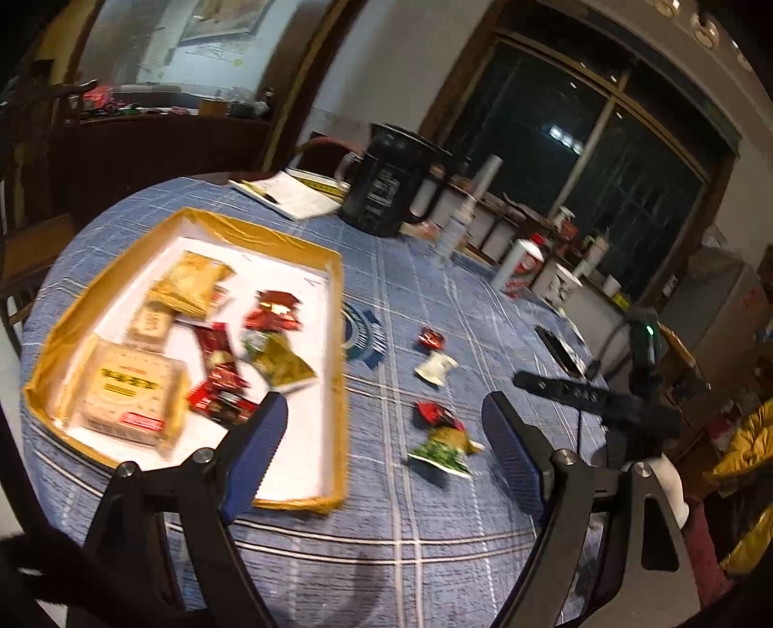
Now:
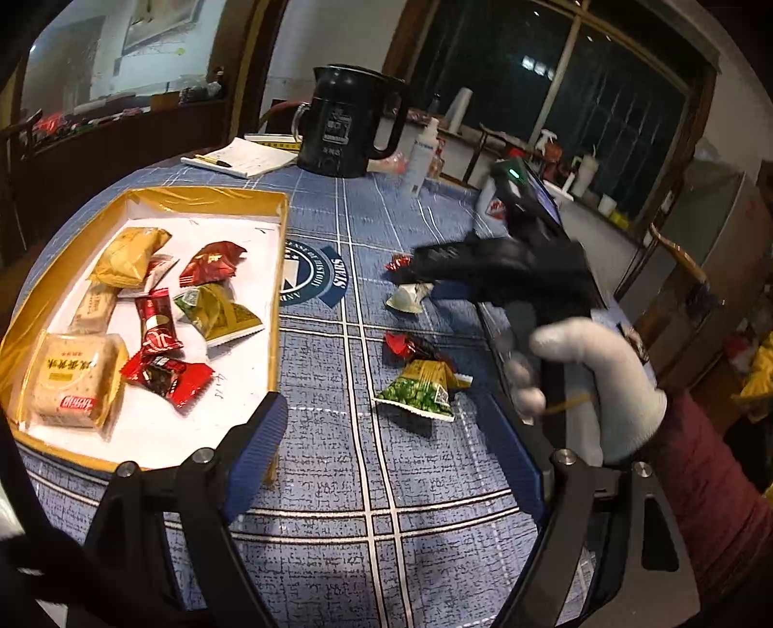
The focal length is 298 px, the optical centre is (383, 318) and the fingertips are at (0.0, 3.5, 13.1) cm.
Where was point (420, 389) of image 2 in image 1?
[446, 451]
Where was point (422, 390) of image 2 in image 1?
[448, 452]
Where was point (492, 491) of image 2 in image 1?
[488, 535]
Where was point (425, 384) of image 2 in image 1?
[451, 448]
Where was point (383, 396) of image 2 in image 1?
[415, 453]
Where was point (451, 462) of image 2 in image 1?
[459, 509]
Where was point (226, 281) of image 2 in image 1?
[284, 330]
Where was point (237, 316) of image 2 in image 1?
[300, 368]
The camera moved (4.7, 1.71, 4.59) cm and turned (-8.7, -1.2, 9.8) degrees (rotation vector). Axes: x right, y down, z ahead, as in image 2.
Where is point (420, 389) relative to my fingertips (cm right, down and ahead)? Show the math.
In image 1: (446, 451)
Lens distortion: too large to triangulate
Depth ≈ 18.2 cm
Right of the camera = (x - centre x) · depth / focal length = (420 - 383) · 18.2 / 298 = 2.3 cm
Down from the camera = (y - centre y) · depth / focal length = (389 - 318) · 18.2 / 298 = 4.3 cm
Offset = (right, down, depth) - fingertips = (2.3, 4.3, 18.2) - (0.0, 3.5, 13.1) = (2.3, 0.8, 5.1) cm
If I closed now, would that point be between the fingertips? no
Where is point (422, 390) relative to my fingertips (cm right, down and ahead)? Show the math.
In image 1: (448, 452)
Lens distortion: too large to triangulate
Depth ≈ 18.1 cm
Right of the camera ≈ 2.5 cm
Down from the camera ≈ 4.5 cm
Offset = (right, down, depth) - fingertips = (2.5, 4.5, 18.1) - (0.0, 3.5, 13.1) = (2.5, 1.0, 5.0) cm
If I closed now, would that point be between the fingertips? no
